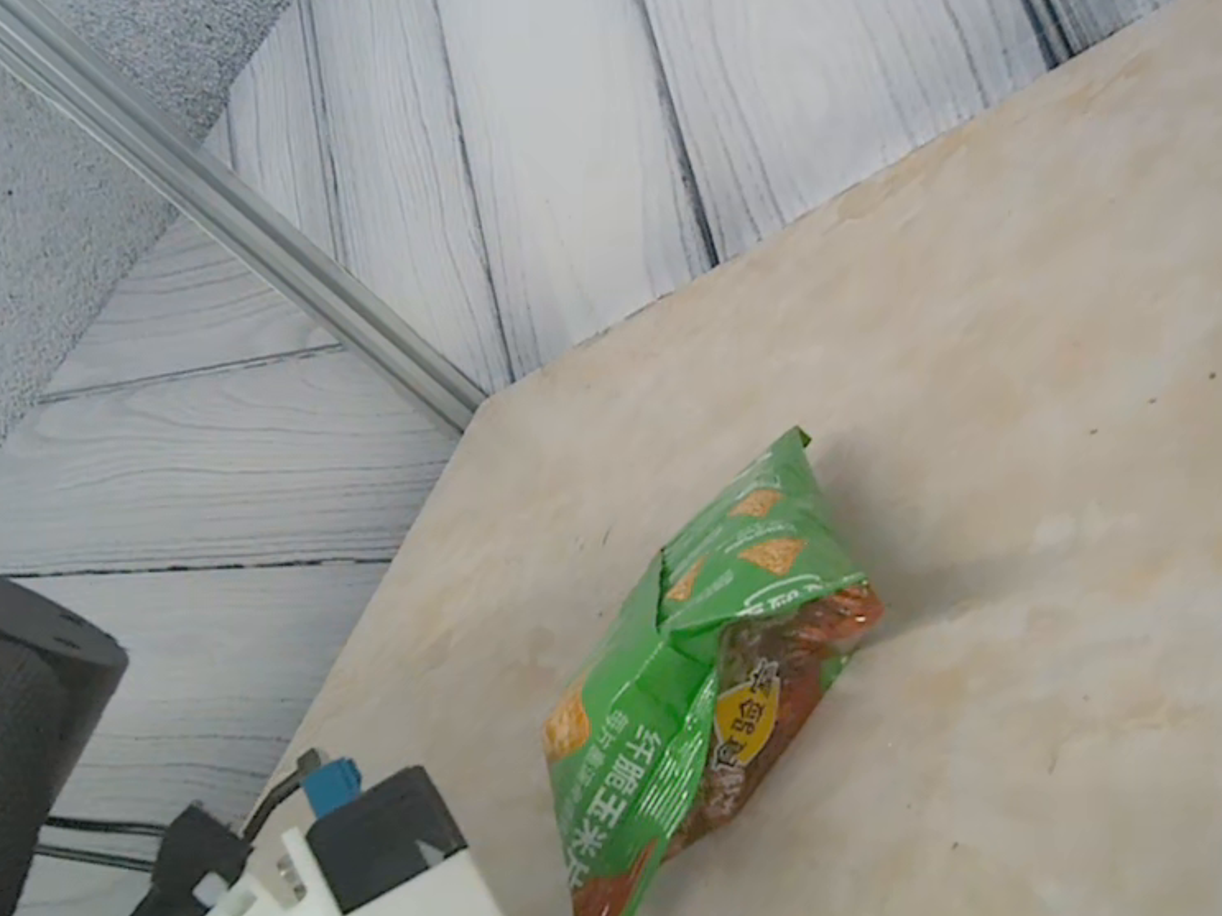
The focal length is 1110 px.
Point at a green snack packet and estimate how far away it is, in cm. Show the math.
Position in the image: (747, 612)
Edges: (568, 862), (825, 510)
Span in pixels = √((825 - 568)² + (862 - 510)²) = 436 px
True span ≈ 11.0 cm
Depth = focal length · true span / span in pixels = 1110 · 11.0 / 436 = 28.0 cm
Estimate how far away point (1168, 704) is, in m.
0.234
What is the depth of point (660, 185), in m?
0.615
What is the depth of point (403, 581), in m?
0.668
